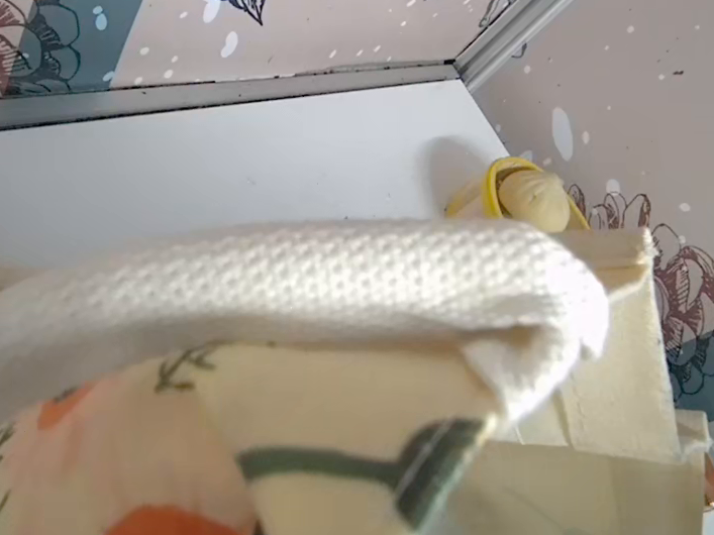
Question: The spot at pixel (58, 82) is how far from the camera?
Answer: 499 mm

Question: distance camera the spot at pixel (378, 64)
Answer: 828 mm

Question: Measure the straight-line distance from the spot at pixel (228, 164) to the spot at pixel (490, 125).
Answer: 447 mm

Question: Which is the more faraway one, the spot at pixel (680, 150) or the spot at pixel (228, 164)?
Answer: the spot at pixel (680, 150)

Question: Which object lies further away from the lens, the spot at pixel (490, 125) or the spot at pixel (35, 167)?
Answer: the spot at pixel (490, 125)

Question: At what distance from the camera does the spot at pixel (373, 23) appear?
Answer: 733 mm

